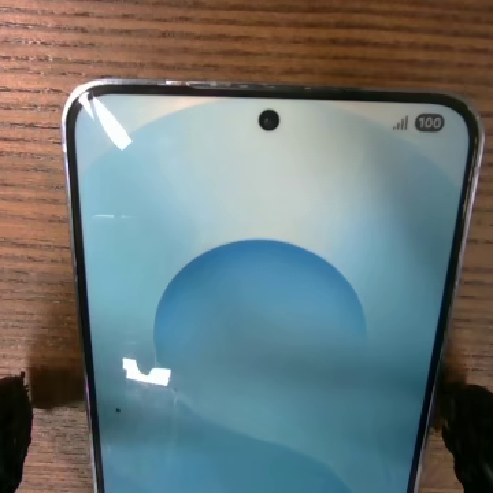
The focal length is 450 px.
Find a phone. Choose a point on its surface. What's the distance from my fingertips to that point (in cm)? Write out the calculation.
Where the fingertips would meet: pixel (241, 405), depth ≈ 9.5 cm
Phone: pixel (270, 199), depth ≈ 8.0 cm
Forward = object depth − fingertip depth = 8.0 − 9.5 = -1.5 cm
Right of the fingertips ≈ 0.5 cm
Down from the fingertips ≈ -4.2 cm
Distance = √(forward² + right² + down²) = √((-1.5)² + 0.5² + (-4.2)²) = 4.5 cm
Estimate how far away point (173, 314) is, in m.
0.09
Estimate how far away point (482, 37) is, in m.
0.08
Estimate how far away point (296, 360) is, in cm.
9.0
